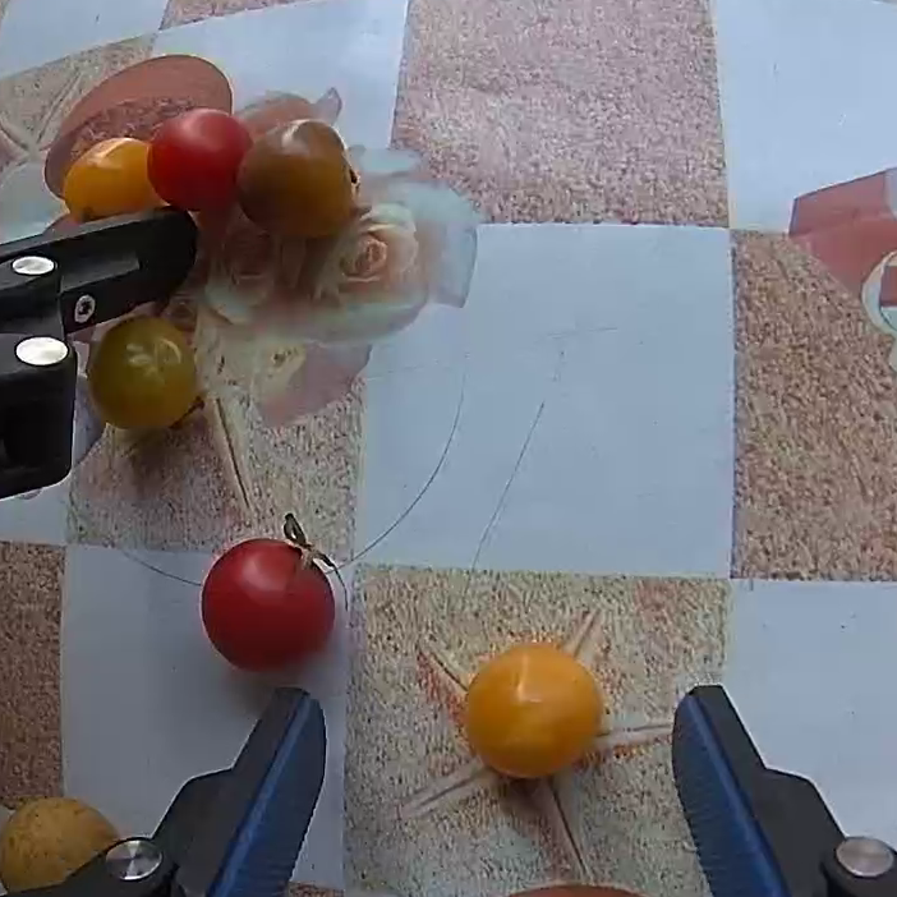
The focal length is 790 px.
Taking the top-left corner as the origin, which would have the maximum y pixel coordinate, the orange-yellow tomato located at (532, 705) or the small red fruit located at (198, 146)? the orange-yellow tomato
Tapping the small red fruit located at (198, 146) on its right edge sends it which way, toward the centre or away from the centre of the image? away from the centre
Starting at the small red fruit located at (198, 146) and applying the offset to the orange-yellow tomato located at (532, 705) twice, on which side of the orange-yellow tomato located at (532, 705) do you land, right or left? right
